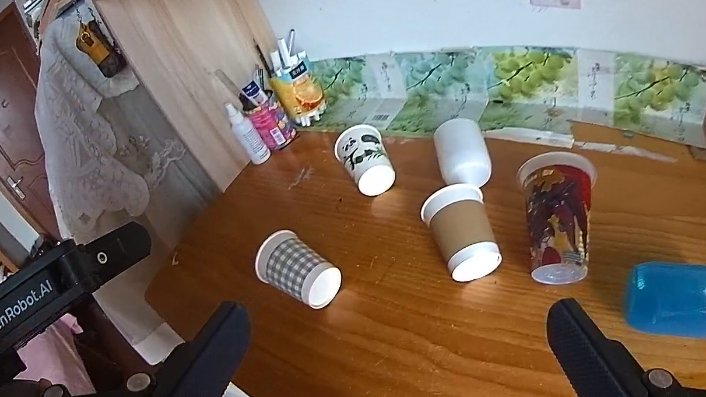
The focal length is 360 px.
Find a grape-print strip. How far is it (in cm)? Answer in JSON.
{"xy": [511, 85], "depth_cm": 54.5}
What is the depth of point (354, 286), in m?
0.412
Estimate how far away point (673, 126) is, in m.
0.421
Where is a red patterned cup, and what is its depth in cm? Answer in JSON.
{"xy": [559, 216], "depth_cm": 31.5}
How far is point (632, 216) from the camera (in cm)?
35.9
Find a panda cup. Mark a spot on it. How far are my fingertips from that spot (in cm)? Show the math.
Where the fingertips would meet: at (402, 298), depth ≈ 12.9 cm
Panda cup: at (365, 161), depth ≈ 47.9 cm
Ahead = object depth - fingertip depth = 47.9 - 12.9 = 35.0 cm
Right of the fingertips ≈ -4.6 cm
Down from the fingertips ≈ -8.7 cm
Distance = √(ahead² + right² + down²) = √(35.0² + (-4.6)² + (-8.7)²) = 36.4 cm
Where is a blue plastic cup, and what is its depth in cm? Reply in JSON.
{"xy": [680, 299], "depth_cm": 23.0}
